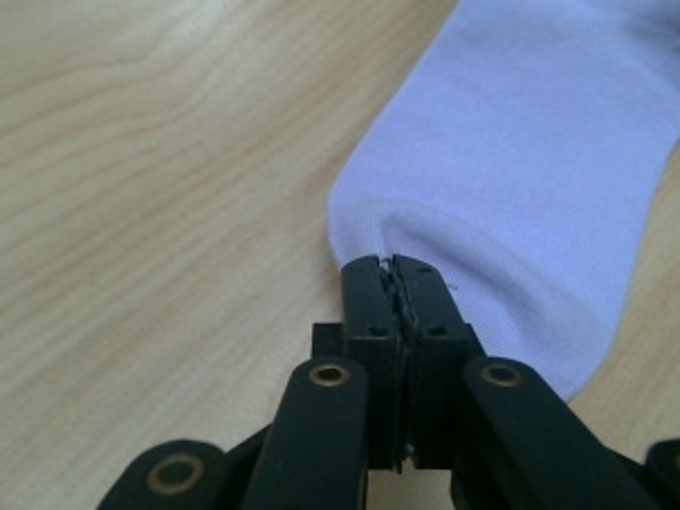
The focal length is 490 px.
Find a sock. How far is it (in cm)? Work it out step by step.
Position in the image: (497, 180)
Edges: (407, 80), (652, 193)
Span in the image = √((652 − 407)² + (193 − 80)²) = 270 px
Physical span ≈ 7.7 cm
Depth = focal length × physical span / span in the image = 490 × 7.7 / 270 = 14.0 cm
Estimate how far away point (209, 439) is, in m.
0.11
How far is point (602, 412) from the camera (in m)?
0.12
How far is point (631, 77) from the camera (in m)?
0.15
